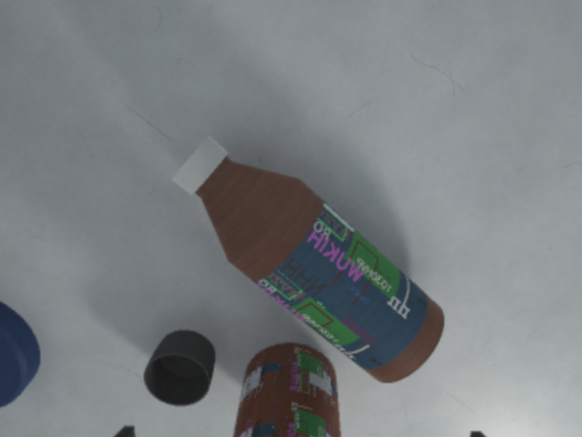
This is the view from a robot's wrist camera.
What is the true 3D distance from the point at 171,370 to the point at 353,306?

16.2 cm

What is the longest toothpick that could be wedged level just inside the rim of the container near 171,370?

4.1 cm

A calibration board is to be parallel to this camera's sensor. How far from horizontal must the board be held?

21 degrees

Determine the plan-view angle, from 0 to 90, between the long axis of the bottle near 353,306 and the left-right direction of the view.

43 degrees

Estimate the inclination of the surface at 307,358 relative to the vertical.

0 degrees

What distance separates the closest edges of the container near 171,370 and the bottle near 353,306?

7.3 cm

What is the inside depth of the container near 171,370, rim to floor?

2.6 cm

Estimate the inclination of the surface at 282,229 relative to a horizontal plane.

24 degrees

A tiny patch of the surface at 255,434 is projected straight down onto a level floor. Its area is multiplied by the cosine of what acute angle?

90 degrees

